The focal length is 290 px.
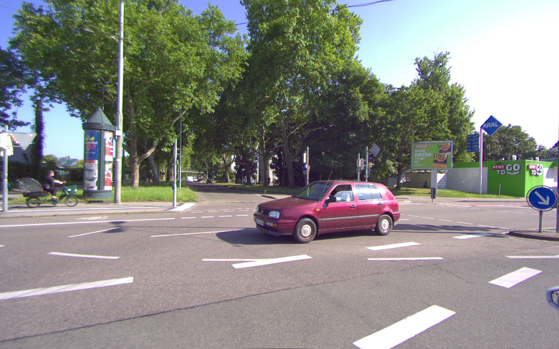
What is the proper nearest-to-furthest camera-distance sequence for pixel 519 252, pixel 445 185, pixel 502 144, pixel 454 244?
1. pixel 519 252
2. pixel 454 244
3. pixel 445 185
4. pixel 502 144

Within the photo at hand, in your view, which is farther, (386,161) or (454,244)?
(386,161)

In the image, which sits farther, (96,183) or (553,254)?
(96,183)

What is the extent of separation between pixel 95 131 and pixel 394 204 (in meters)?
16.9

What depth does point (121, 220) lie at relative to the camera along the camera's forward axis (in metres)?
9.15

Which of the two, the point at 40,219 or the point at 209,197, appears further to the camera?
the point at 209,197

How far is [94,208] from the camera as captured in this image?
12.8m

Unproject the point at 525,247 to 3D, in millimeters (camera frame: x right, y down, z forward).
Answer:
(5300, 1485, 6229)

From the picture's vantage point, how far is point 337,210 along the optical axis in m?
6.87

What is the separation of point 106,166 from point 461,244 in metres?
18.4

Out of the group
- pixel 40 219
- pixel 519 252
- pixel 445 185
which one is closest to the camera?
pixel 519 252

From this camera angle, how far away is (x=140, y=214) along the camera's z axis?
421 inches

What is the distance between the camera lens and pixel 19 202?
519 inches

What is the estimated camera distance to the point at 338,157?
30.7 m

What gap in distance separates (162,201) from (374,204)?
12670 mm

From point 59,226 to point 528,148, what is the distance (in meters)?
89.7

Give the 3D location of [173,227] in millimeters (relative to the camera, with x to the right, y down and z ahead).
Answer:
(-2982, 1350, 7865)

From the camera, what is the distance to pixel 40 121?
39.5 m

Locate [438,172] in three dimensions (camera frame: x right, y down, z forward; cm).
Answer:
(1930, -44, 3527)

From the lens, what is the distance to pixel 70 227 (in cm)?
788

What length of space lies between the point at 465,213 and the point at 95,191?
760 inches

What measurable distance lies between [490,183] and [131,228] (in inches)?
1463

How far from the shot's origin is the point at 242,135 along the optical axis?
52642 mm
